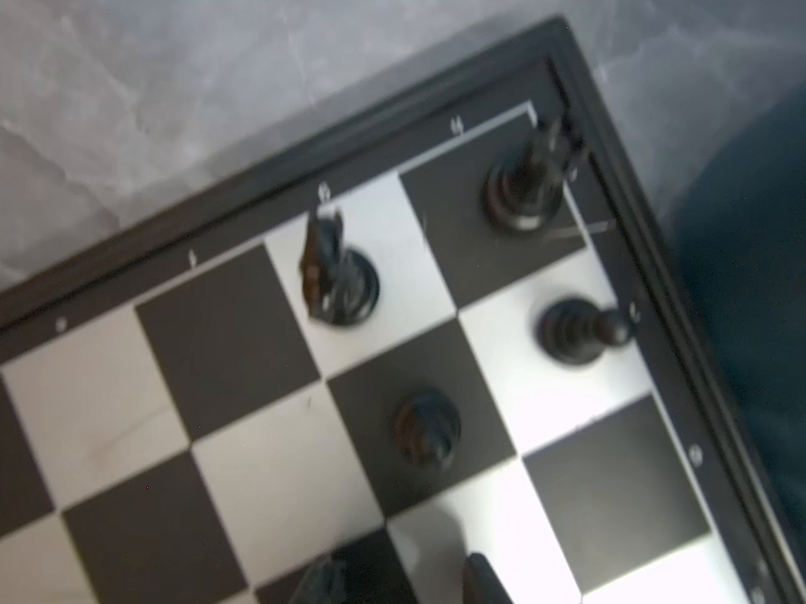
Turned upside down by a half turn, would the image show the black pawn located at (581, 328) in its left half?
Yes.
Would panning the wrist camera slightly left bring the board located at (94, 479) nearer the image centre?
Yes.
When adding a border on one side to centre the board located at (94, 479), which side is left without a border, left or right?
Right.
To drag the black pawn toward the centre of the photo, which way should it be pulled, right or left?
Left.
